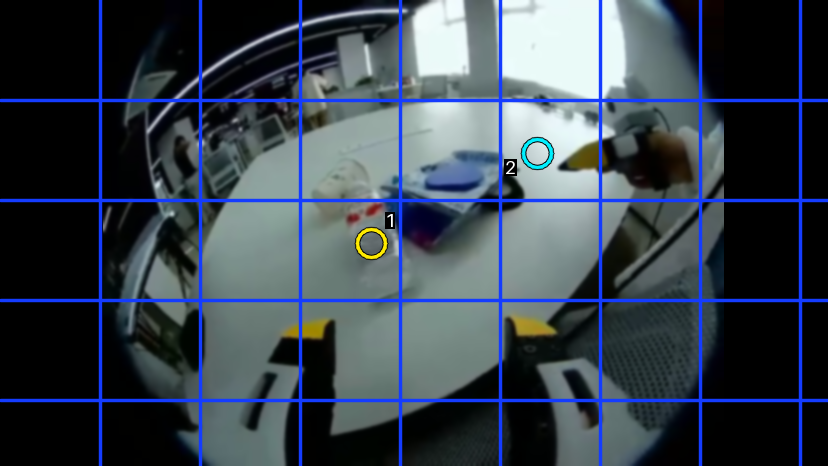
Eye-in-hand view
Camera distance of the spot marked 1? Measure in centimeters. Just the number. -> 19.8
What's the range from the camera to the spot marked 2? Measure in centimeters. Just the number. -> 43.8
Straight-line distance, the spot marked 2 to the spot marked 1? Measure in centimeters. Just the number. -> 47.2
